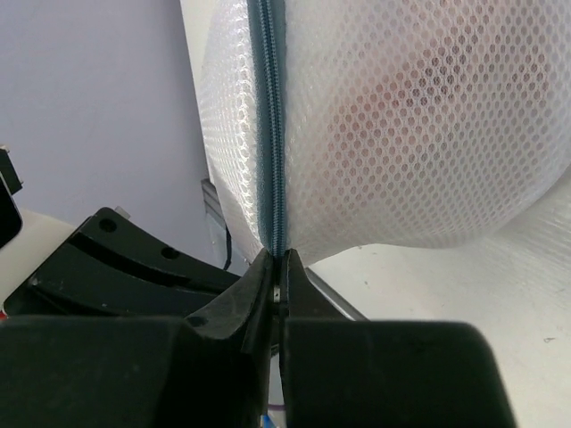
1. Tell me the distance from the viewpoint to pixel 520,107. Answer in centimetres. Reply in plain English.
The estimated depth of pixel 520,107 from the camera is 13.1 centimetres.
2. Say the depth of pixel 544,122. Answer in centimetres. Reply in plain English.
From the look of it, pixel 544,122 is 13.4 centimetres from the camera.
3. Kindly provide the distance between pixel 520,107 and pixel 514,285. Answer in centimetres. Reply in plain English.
The estimated distance from pixel 514,285 to pixel 520,107 is 13.3 centimetres.
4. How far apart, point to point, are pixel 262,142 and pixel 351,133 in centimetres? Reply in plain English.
The segment joining pixel 262,142 and pixel 351,133 has a length of 3.1 centimetres.
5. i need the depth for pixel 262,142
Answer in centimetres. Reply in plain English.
In camera coordinates, pixel 262,142 has a depth of 11.8 centimetres.
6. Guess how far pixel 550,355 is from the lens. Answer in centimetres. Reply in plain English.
The camera's distance to pixel 550,355 comes out to 21.3 centimetres.
